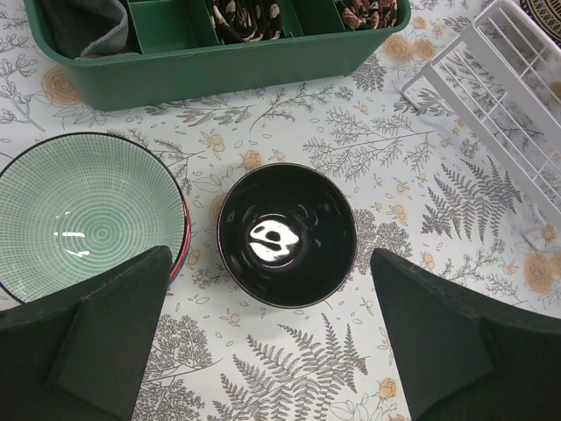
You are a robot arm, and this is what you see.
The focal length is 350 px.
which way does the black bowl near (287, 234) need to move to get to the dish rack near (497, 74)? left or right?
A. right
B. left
A.
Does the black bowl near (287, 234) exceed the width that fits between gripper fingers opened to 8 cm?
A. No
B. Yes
B.
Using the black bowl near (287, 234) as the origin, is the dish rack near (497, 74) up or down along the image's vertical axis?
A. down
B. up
B.
